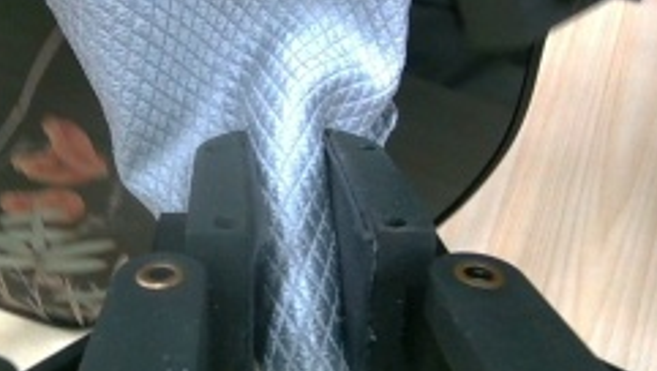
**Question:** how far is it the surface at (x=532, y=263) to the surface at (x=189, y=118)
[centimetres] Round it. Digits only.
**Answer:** 18

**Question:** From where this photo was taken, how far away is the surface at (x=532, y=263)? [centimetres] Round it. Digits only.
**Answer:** 24

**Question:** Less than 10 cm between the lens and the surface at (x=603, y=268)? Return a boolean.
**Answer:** false

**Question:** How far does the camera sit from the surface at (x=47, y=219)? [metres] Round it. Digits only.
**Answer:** 0.15

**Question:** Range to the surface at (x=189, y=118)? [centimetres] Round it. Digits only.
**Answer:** 9

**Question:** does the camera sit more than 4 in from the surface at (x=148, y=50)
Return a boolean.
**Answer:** false

